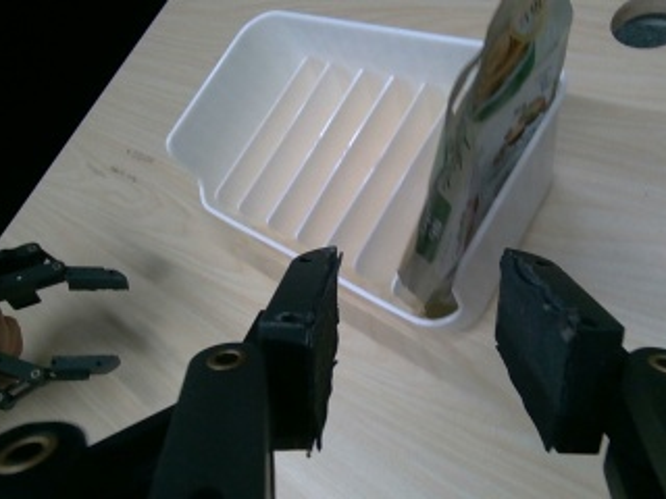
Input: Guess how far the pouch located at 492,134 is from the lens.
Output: The pouch located at 492,134 is at a depth of 17.7 cm.
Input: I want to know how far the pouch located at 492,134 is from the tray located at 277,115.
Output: As the crow flies, the pouch located at 492,134 to the tray located at 277,115 is 18.7 cm.
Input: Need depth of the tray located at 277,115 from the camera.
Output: The range from the camera to the tray located at 277,115 is 32.5 cm.
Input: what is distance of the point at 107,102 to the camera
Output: Measured from the camera, the point at 107,102 is 56.6 cm away.
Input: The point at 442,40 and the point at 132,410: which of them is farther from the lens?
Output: Of the two, the point at 442,40 and the point at 132,410, the farther is the point at 132,410.
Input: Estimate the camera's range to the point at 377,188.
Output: The z-distance from the camera to the point at 377,188 is 26.8 cm.
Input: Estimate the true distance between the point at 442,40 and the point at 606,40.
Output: Measured in 3D, the distance from the point at 442,40 to the point at 606,40 is 14.2 cm.
